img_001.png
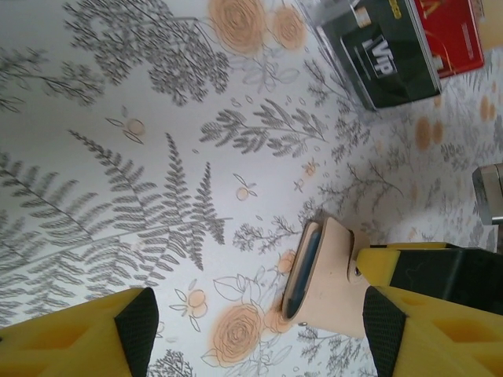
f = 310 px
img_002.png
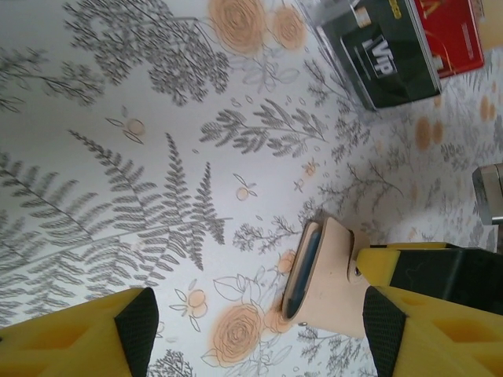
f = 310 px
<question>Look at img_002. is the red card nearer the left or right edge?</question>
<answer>right</answer>
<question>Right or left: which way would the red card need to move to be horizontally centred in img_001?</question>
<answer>left</answer>
